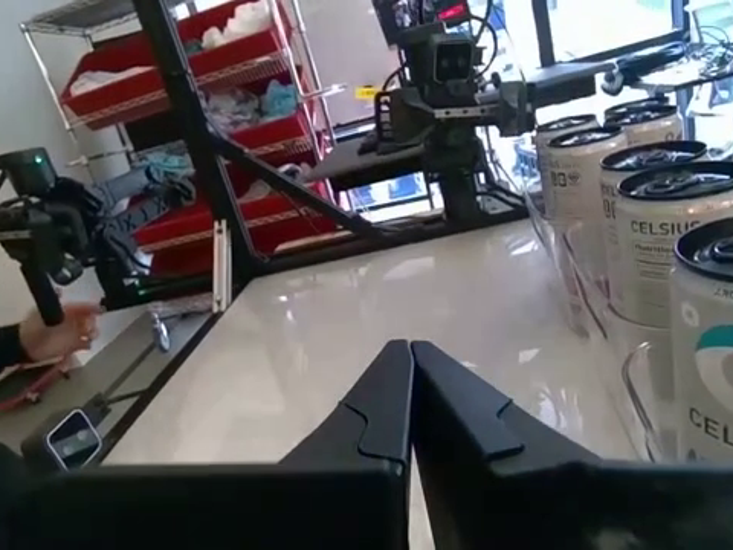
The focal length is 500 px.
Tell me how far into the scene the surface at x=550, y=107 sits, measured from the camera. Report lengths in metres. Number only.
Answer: 1.433
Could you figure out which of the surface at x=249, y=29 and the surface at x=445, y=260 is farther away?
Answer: surface at x=249, y=29
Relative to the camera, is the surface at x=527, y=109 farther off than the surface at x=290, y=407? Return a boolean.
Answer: true
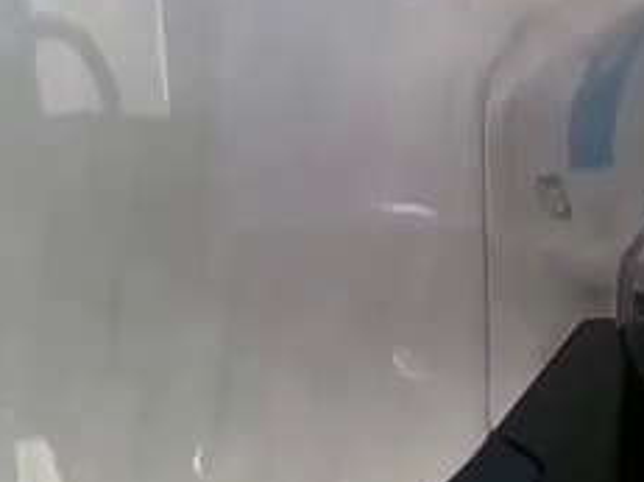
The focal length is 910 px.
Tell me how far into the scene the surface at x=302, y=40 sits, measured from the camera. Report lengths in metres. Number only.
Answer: 0.180
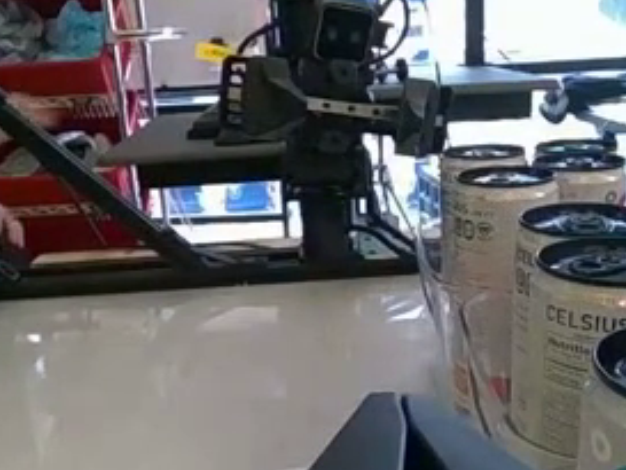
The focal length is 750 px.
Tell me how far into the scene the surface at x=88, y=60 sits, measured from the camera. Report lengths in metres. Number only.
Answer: 3.053
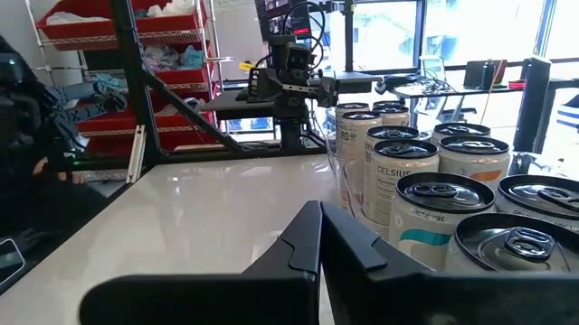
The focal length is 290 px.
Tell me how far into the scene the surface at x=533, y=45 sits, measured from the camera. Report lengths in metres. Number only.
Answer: 3.206
